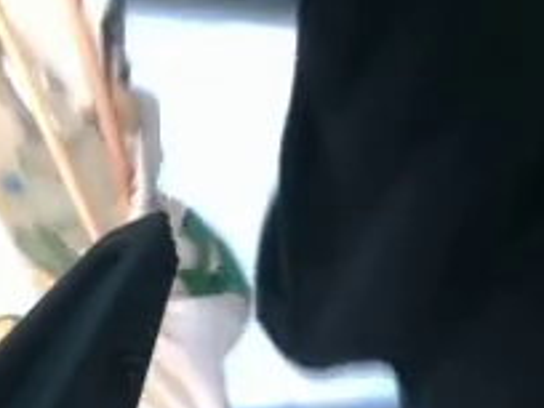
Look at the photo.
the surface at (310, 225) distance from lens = 53.0 cm
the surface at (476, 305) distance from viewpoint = 43.5 cm
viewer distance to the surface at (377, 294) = 49.8 cm
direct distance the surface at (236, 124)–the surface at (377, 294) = 83.5 cm
